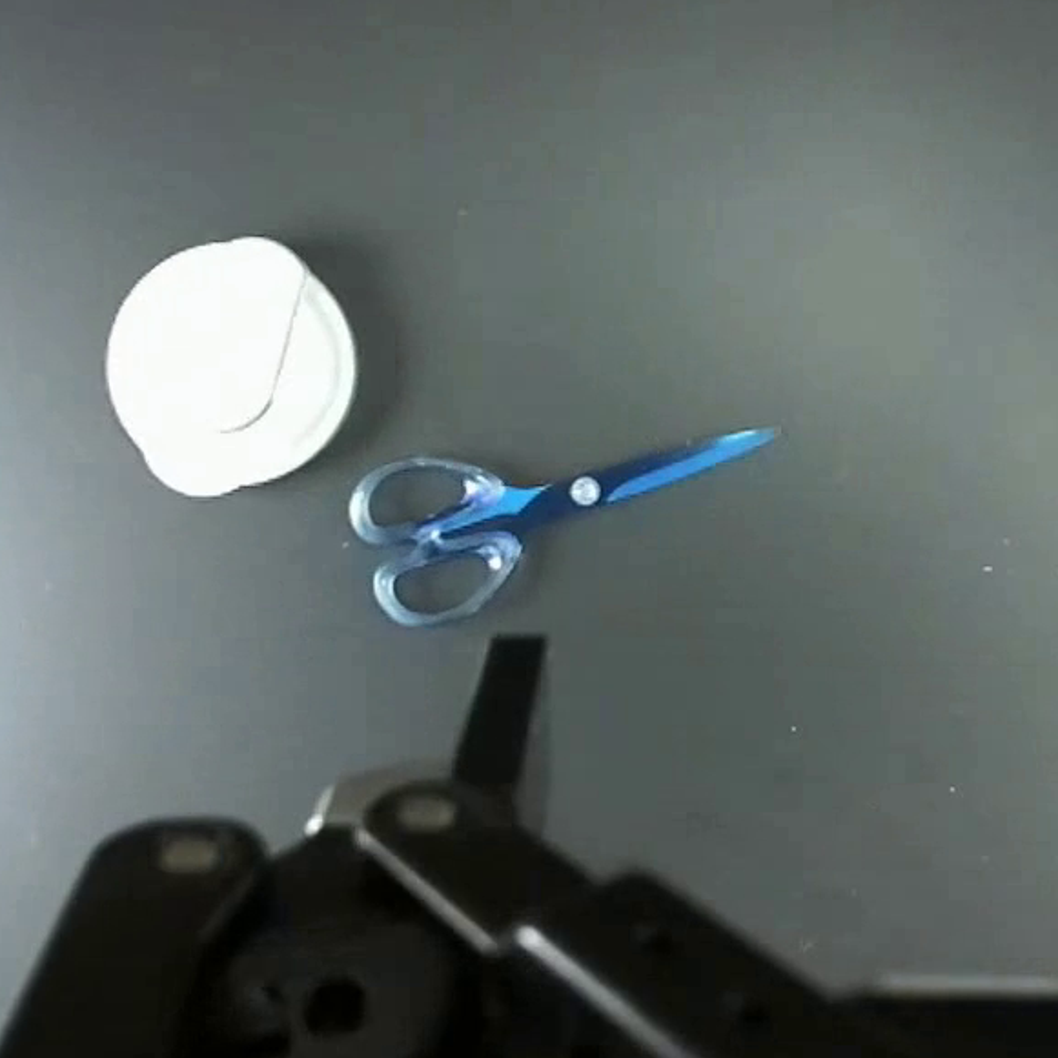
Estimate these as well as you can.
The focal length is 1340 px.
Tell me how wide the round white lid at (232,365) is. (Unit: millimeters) Approx. 89 millimeters
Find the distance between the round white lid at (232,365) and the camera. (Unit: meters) Approx. 0.479 meters
